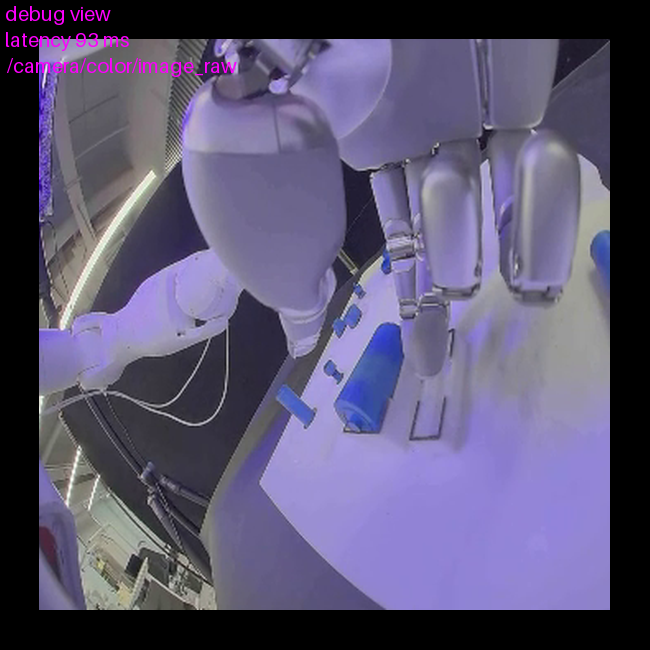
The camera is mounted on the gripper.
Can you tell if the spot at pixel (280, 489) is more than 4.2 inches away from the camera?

Yes

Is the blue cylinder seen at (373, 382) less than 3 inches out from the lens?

No

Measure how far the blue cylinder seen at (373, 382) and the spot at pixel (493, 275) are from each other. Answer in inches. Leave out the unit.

3.9

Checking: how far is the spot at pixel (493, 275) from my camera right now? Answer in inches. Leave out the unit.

4.6

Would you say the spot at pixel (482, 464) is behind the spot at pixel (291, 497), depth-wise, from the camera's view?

No

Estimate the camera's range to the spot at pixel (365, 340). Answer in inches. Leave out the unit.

9.7

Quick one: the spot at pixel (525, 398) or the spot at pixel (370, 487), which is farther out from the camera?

spot at pixel (370, 487)

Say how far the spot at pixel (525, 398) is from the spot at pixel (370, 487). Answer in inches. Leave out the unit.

3.8

